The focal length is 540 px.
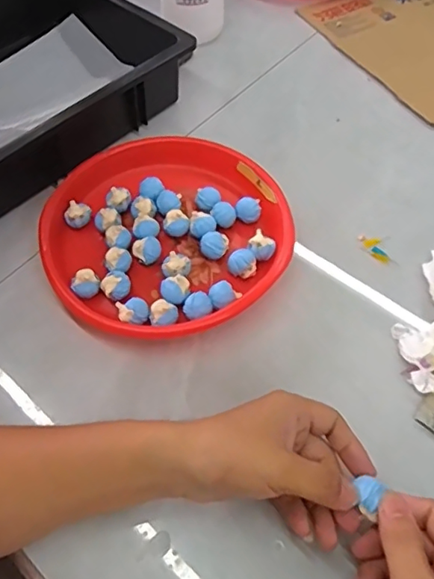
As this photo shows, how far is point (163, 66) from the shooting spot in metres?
0.61

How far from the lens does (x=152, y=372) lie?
492mm

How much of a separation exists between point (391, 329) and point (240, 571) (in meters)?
0.24

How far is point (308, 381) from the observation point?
1.664 ft

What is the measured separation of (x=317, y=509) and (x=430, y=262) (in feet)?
0.90

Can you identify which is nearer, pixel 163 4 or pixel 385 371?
pixel 385 371

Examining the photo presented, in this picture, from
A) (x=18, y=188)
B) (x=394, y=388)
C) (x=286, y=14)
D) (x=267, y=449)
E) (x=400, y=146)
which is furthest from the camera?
(x=286, y=14)

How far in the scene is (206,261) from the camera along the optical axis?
555mm

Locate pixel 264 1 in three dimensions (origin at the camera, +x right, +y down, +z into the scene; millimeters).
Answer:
(76, -458, 826)

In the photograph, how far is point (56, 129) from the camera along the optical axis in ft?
1.77

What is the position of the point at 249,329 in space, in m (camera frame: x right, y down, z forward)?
(0.029, 0.036, 0.523)

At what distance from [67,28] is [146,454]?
0.61 meters

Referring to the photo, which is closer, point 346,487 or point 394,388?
point 346,487

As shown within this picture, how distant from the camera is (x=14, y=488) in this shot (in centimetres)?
38.5

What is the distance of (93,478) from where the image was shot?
38.9 centimetres

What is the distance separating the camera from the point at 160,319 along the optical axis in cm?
50.0

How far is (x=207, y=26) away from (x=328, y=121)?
232 millimetres

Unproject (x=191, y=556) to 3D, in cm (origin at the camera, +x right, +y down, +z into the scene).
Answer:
(-2.1, 19.6, 42.3)

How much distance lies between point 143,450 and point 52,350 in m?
0.16

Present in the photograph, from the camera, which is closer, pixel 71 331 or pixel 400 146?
pixel 71 331

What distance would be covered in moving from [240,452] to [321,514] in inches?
3.10

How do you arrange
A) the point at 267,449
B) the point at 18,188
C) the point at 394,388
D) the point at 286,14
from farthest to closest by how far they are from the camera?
the point at 286,14 > the point at 18,188 > the point at 394,388 > the point at 267,449

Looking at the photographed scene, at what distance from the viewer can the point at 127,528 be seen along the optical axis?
1.409 ft
